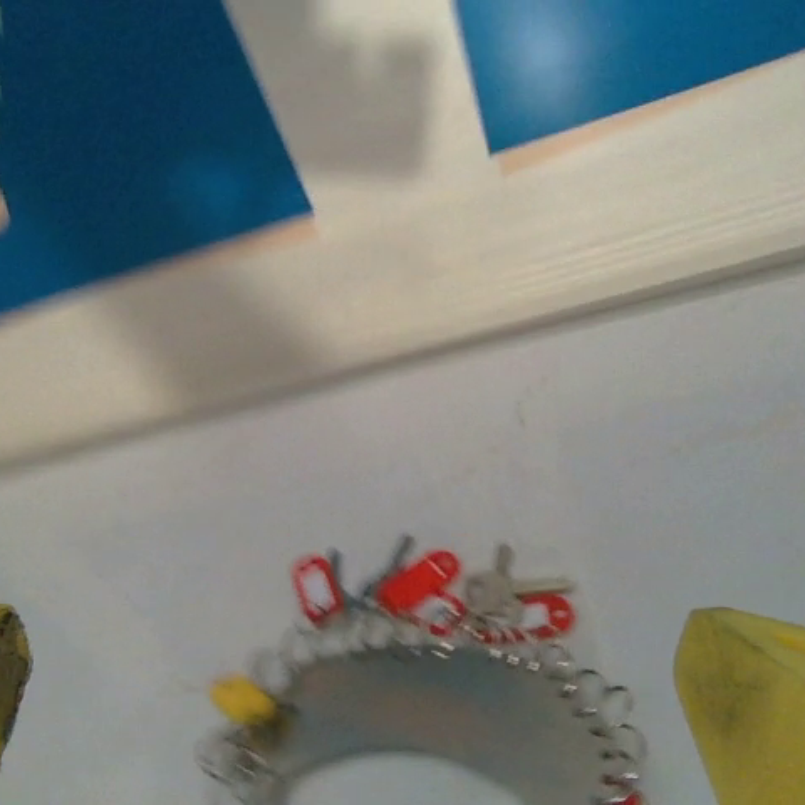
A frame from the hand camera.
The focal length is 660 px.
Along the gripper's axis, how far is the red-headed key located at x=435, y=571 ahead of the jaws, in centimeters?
21.0

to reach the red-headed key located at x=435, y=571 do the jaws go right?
Yes.

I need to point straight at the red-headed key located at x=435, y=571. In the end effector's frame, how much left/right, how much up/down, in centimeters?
4.8 right; 17.0 down

